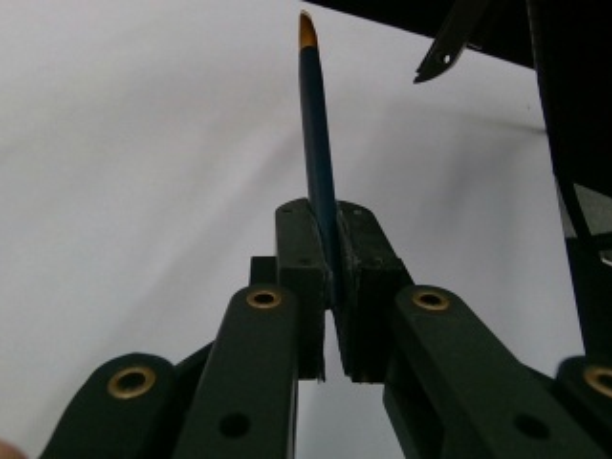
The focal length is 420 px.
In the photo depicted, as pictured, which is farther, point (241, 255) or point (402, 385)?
point (241, 255)

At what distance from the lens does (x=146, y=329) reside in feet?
0.538

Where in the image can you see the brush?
(316, 134)

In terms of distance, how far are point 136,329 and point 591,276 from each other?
25.1 centimetres

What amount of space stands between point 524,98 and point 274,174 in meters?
0.281

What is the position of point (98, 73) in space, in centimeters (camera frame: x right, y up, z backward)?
(-15.2, 11.4, -29.3)

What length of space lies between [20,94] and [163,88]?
3.63 inches

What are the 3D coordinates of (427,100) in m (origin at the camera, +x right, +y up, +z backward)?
(0.103, 0.111, -0.363)

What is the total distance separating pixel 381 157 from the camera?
0.288m

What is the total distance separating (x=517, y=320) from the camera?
0.210 m

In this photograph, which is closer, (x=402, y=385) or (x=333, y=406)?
(x=402, y=385)

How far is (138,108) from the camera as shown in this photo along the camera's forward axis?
0.273m

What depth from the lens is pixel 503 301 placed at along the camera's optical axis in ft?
0.714

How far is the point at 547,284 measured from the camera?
0.233 meters

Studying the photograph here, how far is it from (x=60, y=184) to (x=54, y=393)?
0.115m

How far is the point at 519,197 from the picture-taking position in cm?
28.6

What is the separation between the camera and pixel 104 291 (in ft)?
0.565

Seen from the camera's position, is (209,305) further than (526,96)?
No
